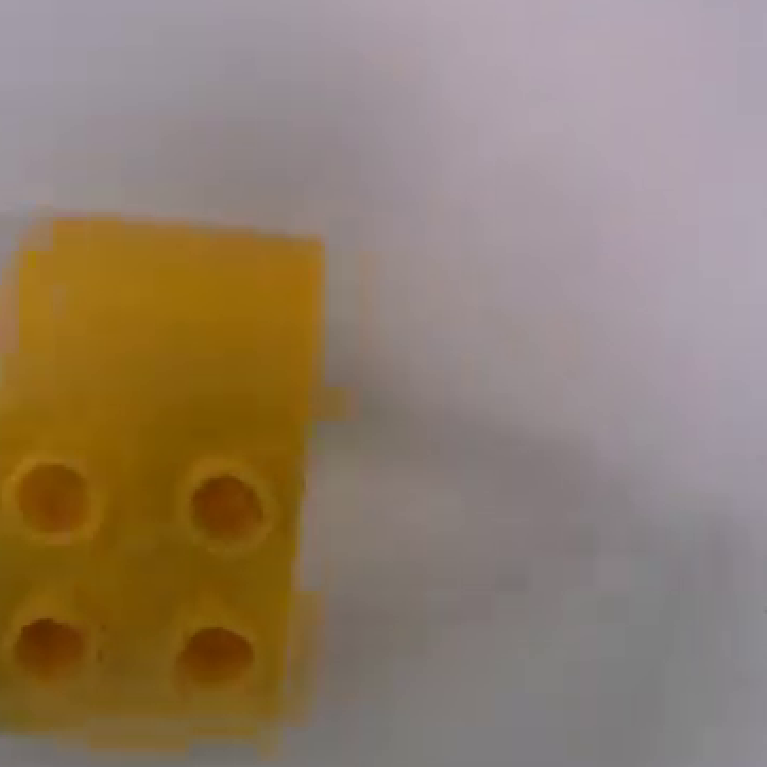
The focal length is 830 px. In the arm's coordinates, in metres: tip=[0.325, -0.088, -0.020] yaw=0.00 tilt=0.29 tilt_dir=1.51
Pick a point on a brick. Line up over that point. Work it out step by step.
Brick: at (151, 479)
Going straight down, the gripper lands at: (379, 539)
Offset right in the picture ≈ -0.023 m
Offset up in the picture ≈ 0.018 m
Picture right, in the arm's axes = (cos(yaw), sin(yaw)) = (cos(0.00), sin(0.00)) = (1.000, 0.000)
Picture up, in the arm's axes = (-sin(yaw), cos(yaw)) = (0.000, 1.000)
Move = offset right · picture right + offset up · picture up = -0.023 · (1.000, 0.000) + 0.018 · (0.000, 1.000) = (-0.023, 0.018) m
New position = tip + move = (0.325, -0.088) + (-0.023, 0.018) = (0.302, -0.070) m
Length of the move = √((-0.023)² + 0.018²) = 0.029 m
Lined up before the move (within 0.02 m)? 0.029 ≥ 0.02, so no
